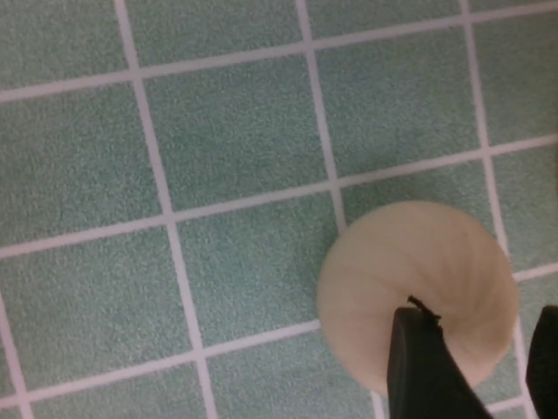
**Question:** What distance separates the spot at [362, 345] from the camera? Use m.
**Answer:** 0.133

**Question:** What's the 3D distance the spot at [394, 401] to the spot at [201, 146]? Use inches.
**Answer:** 3.3

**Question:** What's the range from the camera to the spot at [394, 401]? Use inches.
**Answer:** 4.3

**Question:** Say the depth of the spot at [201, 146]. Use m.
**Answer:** 0.148

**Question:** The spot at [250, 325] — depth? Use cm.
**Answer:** 15.2

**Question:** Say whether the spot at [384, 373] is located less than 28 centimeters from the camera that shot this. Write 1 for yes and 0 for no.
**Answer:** 1

